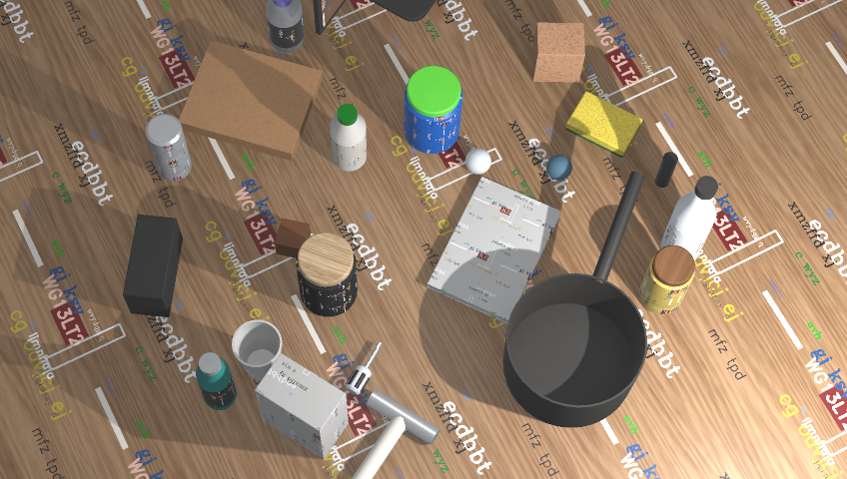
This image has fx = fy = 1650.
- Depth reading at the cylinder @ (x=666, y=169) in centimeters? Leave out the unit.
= 248
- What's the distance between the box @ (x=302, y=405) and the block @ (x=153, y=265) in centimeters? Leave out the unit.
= 33
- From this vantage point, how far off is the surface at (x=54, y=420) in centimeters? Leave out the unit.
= 238
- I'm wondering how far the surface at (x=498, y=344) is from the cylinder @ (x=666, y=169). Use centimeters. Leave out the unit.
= 37
